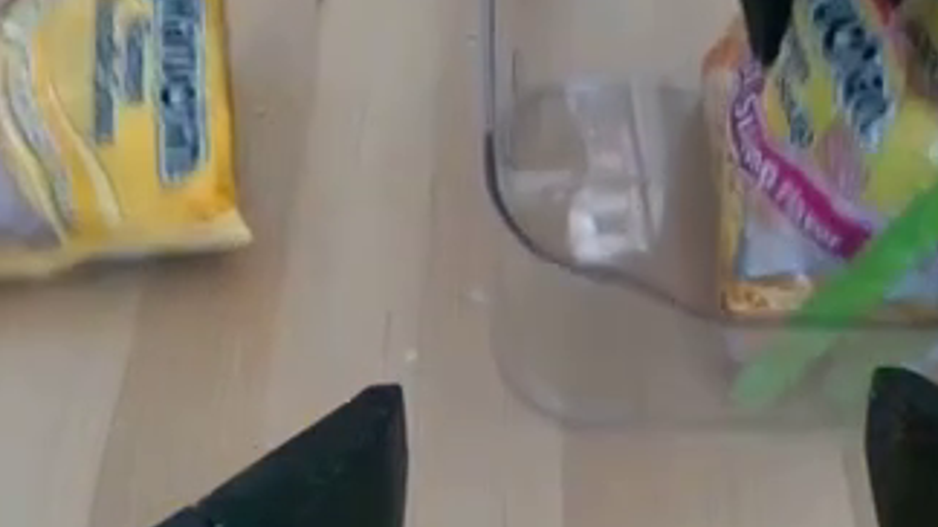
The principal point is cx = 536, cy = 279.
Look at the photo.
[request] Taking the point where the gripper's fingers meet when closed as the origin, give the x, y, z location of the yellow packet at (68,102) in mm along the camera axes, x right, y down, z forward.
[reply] [-159, -75, 192]
